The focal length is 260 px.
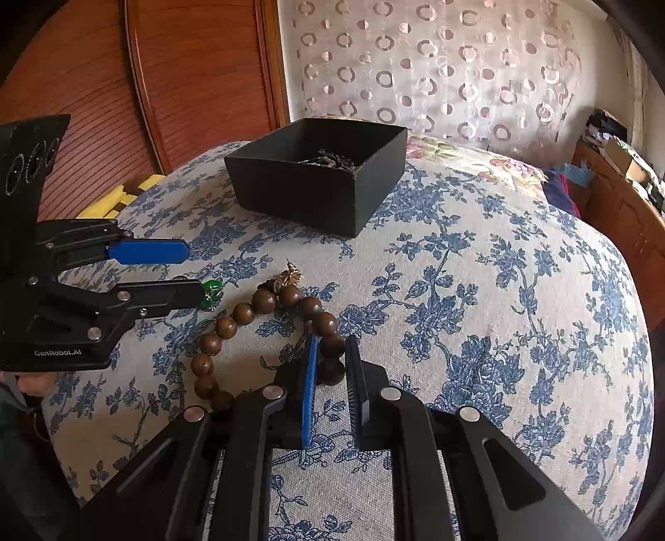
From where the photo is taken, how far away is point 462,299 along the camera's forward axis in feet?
0.49

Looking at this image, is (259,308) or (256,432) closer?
(256,432)

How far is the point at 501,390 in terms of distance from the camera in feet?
0.35

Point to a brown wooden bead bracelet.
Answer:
[249,316]

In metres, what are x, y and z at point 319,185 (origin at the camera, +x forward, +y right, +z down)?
(0.167, -0.008, -0.065)

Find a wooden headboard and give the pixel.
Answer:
(187, 75)

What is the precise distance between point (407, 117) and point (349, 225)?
201.7cm

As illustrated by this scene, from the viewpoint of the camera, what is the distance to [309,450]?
100 millimetres

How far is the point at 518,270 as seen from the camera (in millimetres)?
159

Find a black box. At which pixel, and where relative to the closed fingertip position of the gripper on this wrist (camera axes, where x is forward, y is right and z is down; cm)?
(320, 175), offset (3.0, -0.8, -10.6)

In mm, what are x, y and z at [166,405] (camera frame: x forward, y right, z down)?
(113, -96, 73)

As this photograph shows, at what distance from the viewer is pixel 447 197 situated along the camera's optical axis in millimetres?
226

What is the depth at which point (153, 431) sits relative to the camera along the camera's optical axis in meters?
0.10

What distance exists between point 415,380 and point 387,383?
42 mm

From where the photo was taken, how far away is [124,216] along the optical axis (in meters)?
0.27

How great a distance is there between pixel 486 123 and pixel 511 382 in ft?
6.79

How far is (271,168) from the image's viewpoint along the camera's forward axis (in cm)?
17.6

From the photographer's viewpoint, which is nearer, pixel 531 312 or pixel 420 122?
pixel 531 312

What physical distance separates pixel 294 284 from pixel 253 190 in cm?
10.1

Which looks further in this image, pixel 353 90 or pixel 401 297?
pixel 353 90
